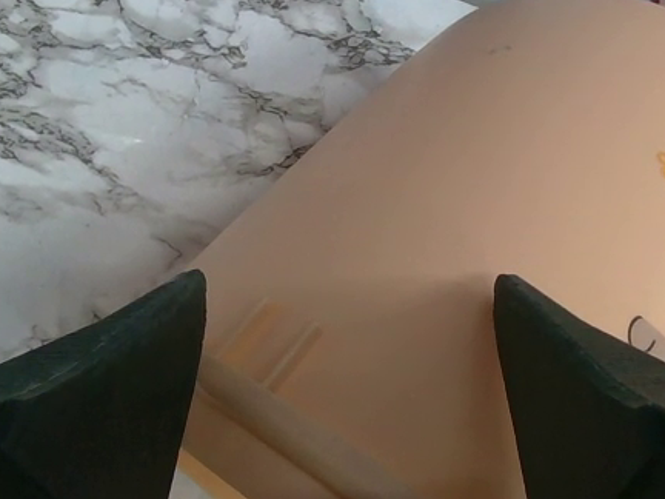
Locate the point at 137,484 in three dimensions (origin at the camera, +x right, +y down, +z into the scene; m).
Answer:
(-0.034, 0.042, 0.112)

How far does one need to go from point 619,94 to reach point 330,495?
152 mm

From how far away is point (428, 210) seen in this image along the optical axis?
16.1cm

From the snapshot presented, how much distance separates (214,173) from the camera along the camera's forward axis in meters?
0.311

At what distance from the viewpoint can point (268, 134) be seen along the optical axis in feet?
1.070

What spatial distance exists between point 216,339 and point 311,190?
0.053 metres

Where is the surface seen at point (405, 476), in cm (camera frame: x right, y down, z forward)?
(1.5, 4.6, 12.6)

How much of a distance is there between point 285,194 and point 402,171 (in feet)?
0.118

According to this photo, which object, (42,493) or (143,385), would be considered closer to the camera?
(42,493)

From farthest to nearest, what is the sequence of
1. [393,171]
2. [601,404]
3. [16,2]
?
[16,2], [393,171], [601,404]

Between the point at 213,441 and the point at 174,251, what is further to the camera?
the point at 174,251

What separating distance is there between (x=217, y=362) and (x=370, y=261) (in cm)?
4.4

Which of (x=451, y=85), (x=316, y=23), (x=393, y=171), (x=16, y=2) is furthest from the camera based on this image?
(x=316, y=23)

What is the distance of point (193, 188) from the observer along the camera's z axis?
0.306 metres

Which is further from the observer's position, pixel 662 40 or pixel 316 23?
pixel 316 23

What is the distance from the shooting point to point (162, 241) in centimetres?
29.9

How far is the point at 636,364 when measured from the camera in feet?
0.285

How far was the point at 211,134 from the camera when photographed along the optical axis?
1.012 feet

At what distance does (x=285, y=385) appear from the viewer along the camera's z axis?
0.138 m

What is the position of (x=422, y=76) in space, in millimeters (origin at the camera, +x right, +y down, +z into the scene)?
(32, -61, 208)

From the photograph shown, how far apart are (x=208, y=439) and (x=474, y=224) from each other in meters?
0.084

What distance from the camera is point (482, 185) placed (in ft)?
0.544
